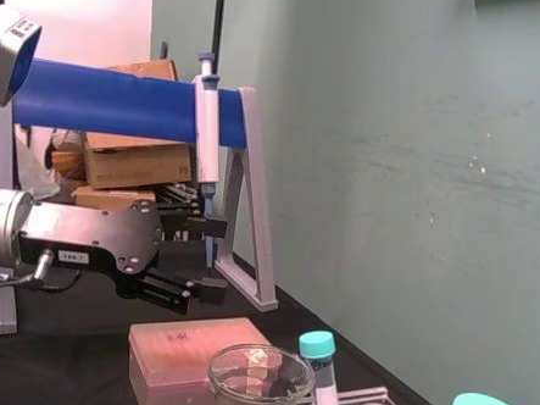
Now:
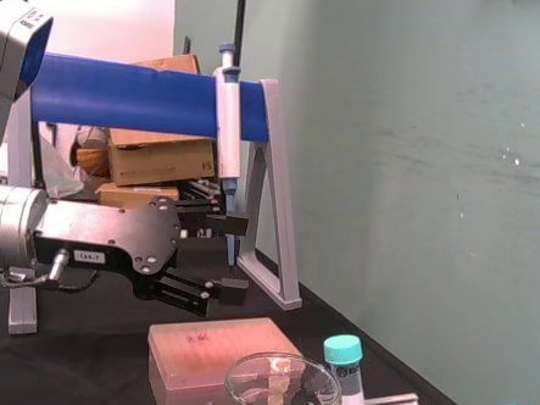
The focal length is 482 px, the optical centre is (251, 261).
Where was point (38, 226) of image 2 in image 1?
[23, 227]
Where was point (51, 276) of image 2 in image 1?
[36, 275]
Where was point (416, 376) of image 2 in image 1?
[385, 372]
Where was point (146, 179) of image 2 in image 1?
[123, 183]
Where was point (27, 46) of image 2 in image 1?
[18, 55]
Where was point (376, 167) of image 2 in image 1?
[349, 173]
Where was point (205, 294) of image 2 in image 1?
[186, 293]
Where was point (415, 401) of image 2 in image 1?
[384, 394]
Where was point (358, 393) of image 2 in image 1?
[332, 386]
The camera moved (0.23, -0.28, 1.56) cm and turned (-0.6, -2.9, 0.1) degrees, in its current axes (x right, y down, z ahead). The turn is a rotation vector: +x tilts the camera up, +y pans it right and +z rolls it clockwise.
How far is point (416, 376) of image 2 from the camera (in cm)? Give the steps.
Same point in image 1: (385, 372)
Lens distortion: small
Corrected for the turn = (385, 372) rotated by (0.6, 2.9, -0.1) degrees = (412, 368)
Parallax in y = 368 − 376 = -8 px, too small to triangulate
Depth ≈ 49.5 cm
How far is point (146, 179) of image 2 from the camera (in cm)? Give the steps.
Same point in image 1: (123, 183)
Lens distortion: small
Corrected for the turn = (123, 183) rotated by (0.6, 2.9, -0.1) degrees = (148, 179)
Parallax in x = 148 − 146 = 2 px, too small to triangulate
Depth ≈ 191.5 cm
